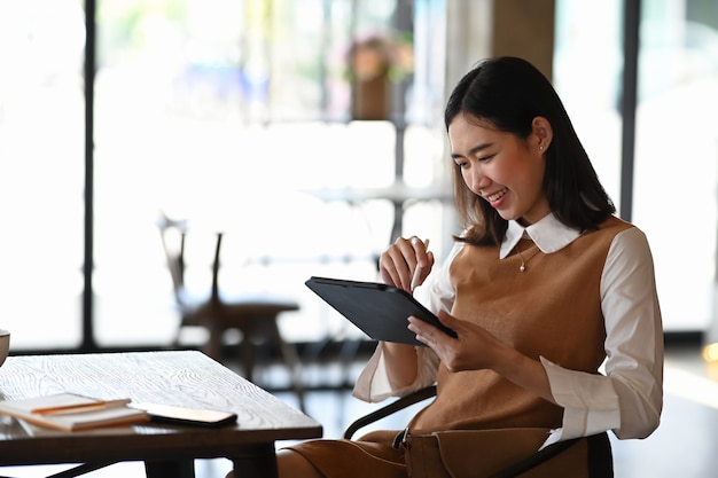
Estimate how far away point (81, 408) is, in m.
3.051
